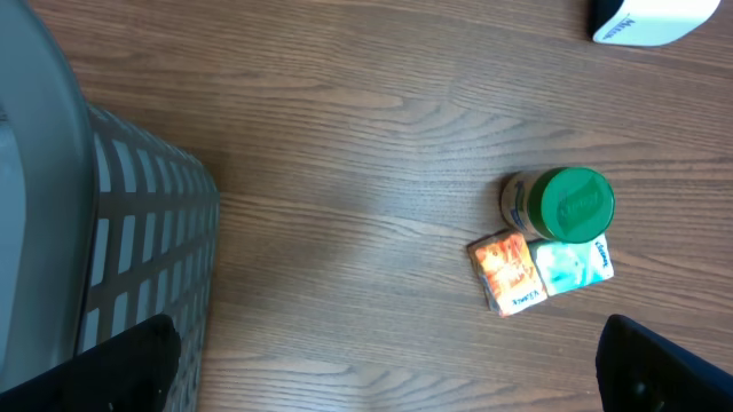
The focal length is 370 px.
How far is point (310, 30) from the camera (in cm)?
37.2
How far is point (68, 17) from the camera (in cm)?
35.9
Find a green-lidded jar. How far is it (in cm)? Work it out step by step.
Pixel: (558, 200)
Edge pixels: (501, 205), (614, 205)
Size in pixels = 614 - 501 = 113 px
Actual size: about 9.8 cm
Depth = focal length * actual size / size in pixels = 370 * 9.8 / 113 = 32.1 cm
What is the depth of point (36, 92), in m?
0.10
